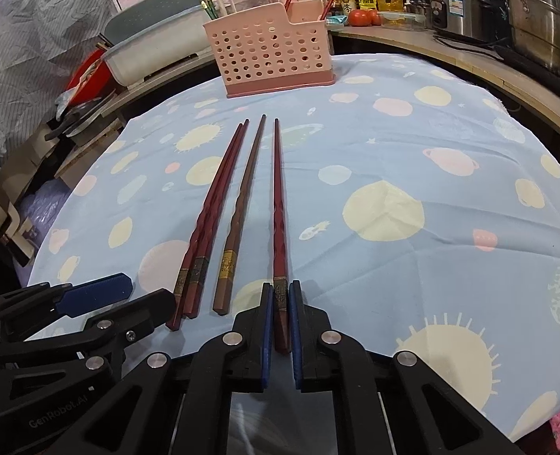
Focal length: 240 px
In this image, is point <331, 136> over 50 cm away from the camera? No
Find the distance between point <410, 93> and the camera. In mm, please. 258
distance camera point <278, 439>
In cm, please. 7.9
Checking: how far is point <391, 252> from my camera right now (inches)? 5.0
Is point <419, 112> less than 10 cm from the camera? No
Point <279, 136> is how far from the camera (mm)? 237
